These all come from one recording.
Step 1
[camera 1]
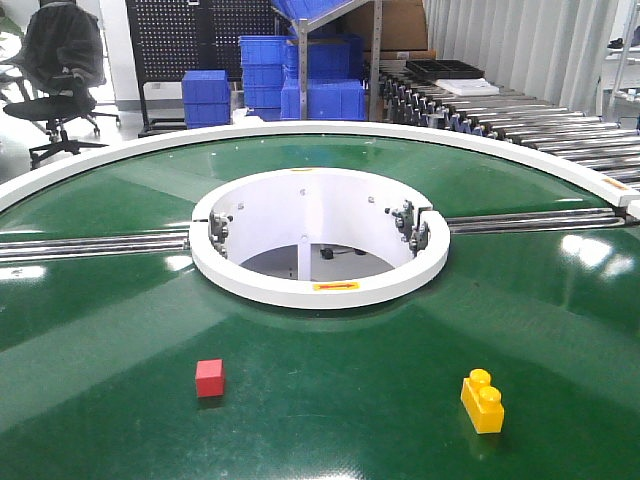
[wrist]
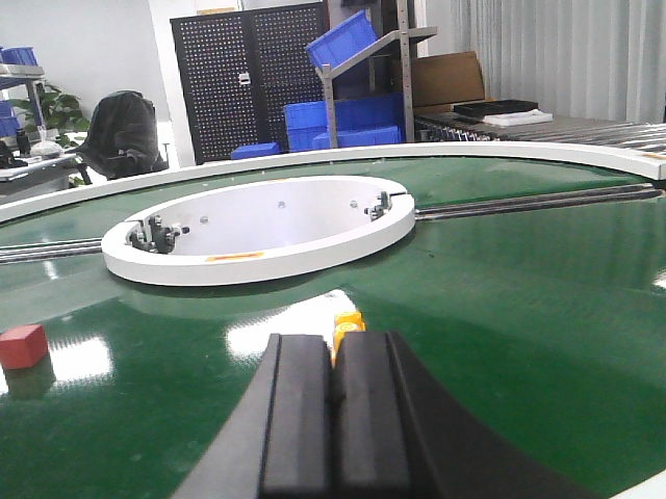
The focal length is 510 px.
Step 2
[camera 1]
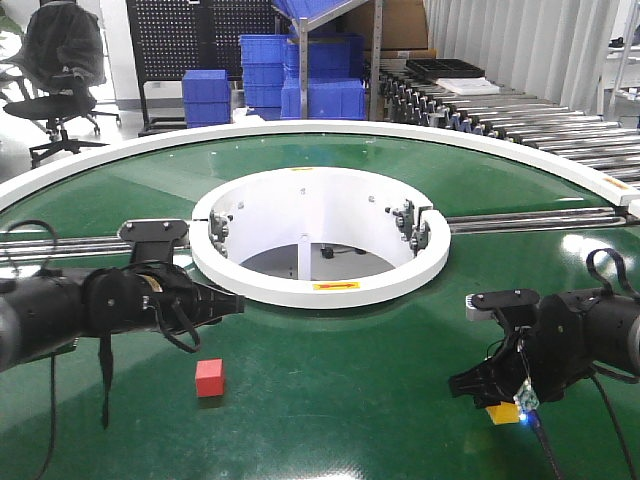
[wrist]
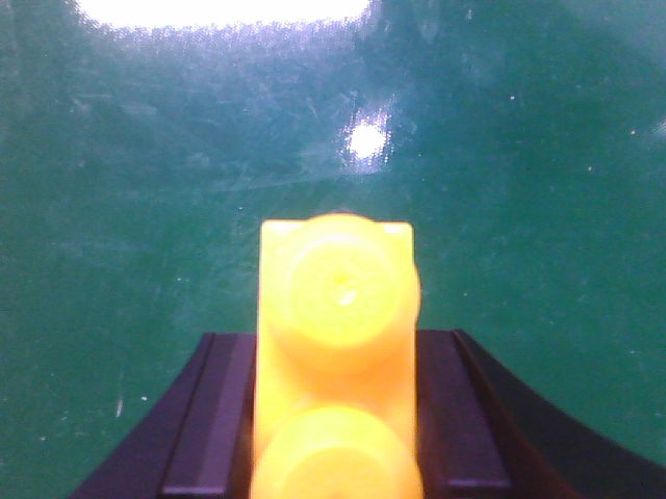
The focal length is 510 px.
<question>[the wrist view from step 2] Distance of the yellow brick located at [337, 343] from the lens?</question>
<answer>8.3 centimeters.</answer>
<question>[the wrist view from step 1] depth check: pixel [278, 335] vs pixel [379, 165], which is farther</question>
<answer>Pixel [379, 165].</answer>
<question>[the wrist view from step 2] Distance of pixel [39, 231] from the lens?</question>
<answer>24.4 centimeters.</answer>
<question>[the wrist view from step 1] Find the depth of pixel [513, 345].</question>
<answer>49.9 centimeters.</answer>
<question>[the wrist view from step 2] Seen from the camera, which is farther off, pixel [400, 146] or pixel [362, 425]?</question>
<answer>Pixel [400, 146].</answer>
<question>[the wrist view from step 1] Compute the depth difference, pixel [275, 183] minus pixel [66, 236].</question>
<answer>24.2 centimeters.</answer>
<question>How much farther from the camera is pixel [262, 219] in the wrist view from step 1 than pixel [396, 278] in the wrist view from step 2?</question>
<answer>122.1 centimeters.</answer>
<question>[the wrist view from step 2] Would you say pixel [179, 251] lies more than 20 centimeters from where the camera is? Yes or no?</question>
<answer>Yes.</answer>
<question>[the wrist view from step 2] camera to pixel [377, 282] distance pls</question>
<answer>8.4 centimeters.</answer>
